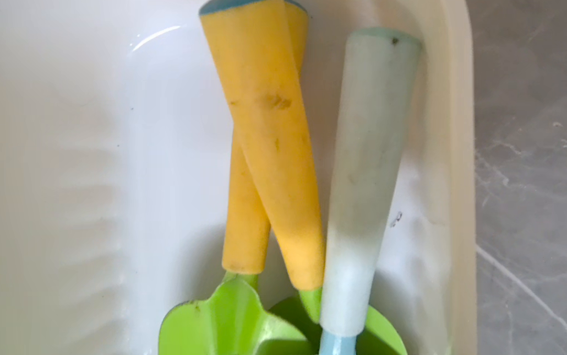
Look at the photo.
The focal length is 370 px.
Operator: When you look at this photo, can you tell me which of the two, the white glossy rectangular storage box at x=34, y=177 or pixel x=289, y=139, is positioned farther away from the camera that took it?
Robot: white glossy rectangular storage box at x=34, y=177
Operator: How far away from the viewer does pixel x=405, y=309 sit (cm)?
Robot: 16.6
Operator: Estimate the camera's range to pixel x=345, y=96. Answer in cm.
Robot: 12.2
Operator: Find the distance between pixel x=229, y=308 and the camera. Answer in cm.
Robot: 15.3
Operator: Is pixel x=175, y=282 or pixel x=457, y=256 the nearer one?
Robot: pixel x=457, y=256
